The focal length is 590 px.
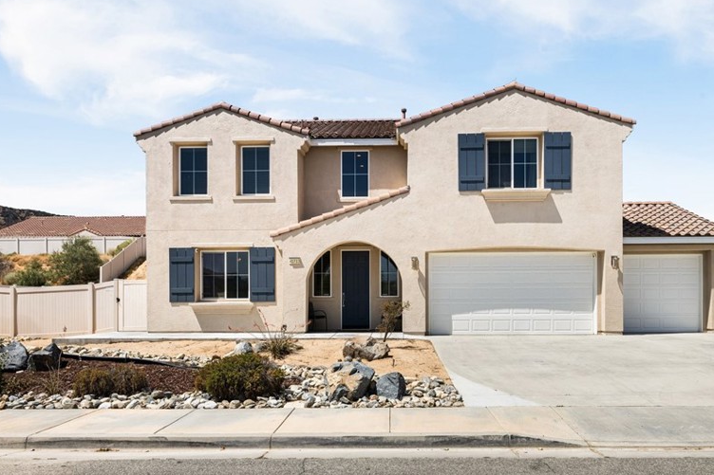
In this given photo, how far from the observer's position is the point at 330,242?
16458 mm

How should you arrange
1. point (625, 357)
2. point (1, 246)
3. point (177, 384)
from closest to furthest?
point (177, 384), point (625, 357), point (1, 246)

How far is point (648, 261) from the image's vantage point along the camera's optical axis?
1729 cm

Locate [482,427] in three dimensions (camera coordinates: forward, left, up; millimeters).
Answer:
(7491, -1619, -2443)

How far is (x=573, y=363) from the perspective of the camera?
12221mm

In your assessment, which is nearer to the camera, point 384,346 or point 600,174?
point 384,346

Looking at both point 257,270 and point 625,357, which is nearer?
point 625,357

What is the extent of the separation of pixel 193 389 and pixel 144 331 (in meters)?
8.74

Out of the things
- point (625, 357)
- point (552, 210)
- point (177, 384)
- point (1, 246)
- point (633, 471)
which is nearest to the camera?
point (633, 471)

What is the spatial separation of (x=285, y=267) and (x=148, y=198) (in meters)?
4.79

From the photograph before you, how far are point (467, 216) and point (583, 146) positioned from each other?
373 centimetres

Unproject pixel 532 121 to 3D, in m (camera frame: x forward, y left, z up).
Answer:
(16.58, -4.84, 3.19)

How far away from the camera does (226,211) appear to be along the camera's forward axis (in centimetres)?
1766

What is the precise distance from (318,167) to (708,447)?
44.9 feet

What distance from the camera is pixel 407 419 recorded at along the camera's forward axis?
26.0 feet

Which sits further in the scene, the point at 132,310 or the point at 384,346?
the point at 132,310

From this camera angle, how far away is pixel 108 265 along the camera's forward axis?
86.4ft

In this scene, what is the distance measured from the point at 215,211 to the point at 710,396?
524 inches

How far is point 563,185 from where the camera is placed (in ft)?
53.8

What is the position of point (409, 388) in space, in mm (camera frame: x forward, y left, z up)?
(10146, -915, -2622)

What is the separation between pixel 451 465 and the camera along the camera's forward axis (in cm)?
615

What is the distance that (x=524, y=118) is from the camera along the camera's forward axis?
653 inches

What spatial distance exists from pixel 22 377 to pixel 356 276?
387 inches
